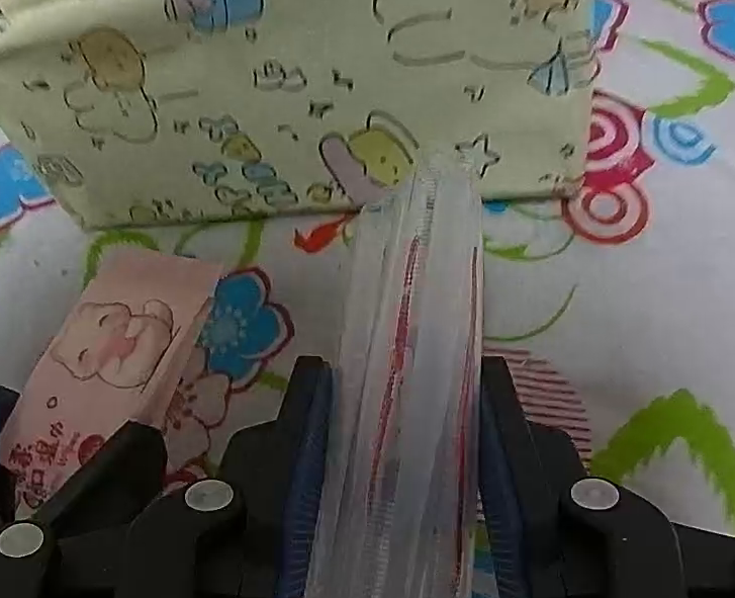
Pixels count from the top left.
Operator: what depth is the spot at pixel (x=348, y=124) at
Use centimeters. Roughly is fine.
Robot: 18 cm
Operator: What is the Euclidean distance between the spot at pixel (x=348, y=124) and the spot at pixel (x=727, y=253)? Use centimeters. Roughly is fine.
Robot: 13 cm
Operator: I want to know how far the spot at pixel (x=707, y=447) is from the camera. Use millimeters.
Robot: 142 mm
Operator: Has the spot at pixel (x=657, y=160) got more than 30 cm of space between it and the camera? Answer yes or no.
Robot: No
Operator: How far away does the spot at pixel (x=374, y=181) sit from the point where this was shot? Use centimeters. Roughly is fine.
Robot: 20 cm
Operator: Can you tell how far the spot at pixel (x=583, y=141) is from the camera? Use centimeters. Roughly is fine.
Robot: 17 cm
